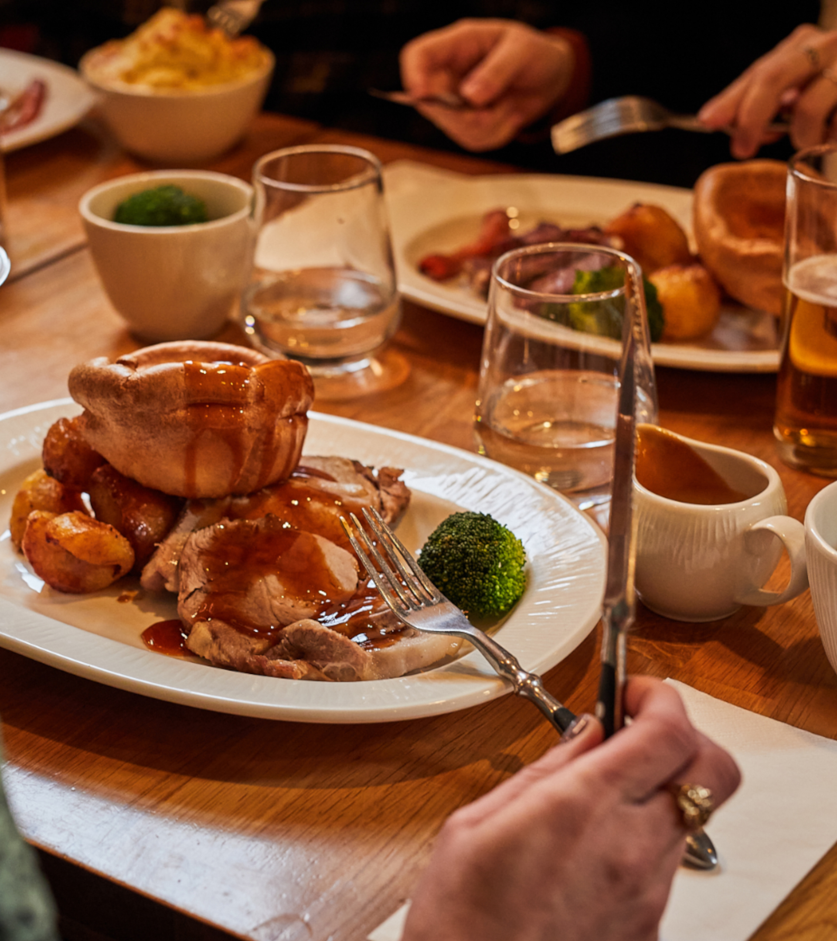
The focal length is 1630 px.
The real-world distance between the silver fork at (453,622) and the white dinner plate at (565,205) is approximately 476 millimetres.
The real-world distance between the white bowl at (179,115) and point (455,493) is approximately 456 millimetres.
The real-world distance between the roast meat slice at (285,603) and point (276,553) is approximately 22 millimetres.
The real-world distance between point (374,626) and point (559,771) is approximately 139 millimetres.
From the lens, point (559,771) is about 450 millimetres away.
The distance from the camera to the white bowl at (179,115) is 1013 millimetres.
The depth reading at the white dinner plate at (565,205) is 977 millimetres.
